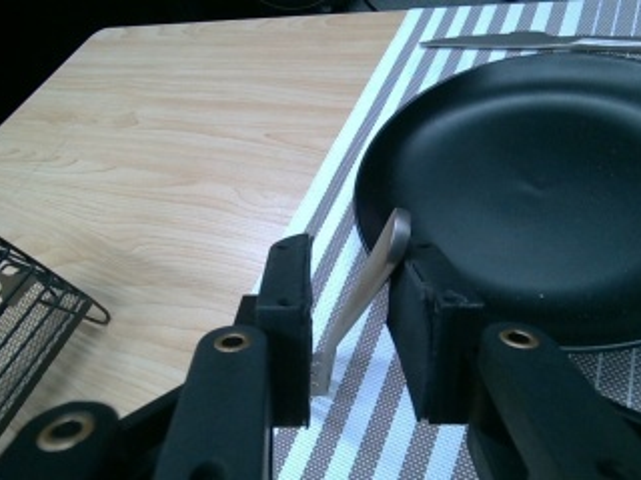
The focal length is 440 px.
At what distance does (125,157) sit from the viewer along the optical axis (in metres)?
0.43

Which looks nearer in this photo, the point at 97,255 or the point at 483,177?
the point at 483,177

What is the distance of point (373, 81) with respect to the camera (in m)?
0.38

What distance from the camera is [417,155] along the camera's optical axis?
29.7cm

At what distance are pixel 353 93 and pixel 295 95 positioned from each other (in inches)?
2.25

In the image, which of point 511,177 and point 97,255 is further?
point 97,255

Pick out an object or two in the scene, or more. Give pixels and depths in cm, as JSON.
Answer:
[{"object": "plate", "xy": [575, 169], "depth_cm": 26.1}]

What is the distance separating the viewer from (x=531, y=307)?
0.22 metres

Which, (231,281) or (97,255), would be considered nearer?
(231,281)

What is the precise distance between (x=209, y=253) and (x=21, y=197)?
0.27 metres

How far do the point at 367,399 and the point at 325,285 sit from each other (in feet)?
0.25

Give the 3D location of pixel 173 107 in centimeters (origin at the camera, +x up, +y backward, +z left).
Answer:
(13.9, -45.2, 15.4)

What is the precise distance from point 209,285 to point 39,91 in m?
0.47

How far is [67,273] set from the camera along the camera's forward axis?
0.36 metres

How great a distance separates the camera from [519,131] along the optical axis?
288 mm

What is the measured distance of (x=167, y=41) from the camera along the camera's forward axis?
548mm

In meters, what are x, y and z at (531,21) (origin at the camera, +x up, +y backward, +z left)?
(0.181, -0.359, -0.175)

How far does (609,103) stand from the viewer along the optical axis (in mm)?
275
